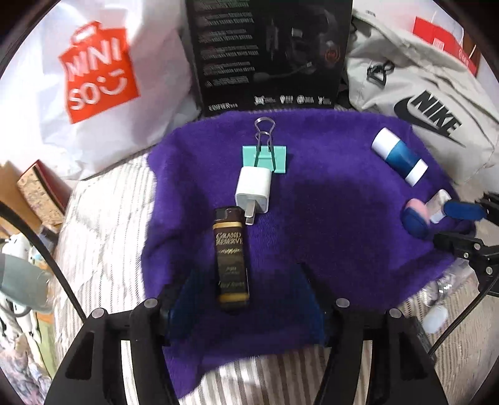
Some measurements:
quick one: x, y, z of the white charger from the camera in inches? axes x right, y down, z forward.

(0.2, -0.8, 5.6)

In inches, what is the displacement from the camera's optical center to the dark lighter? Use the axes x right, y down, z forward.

(-0.4, 1.2, 5.3)

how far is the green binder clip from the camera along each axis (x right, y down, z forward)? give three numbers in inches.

(0.7, -2.2, 6.8)

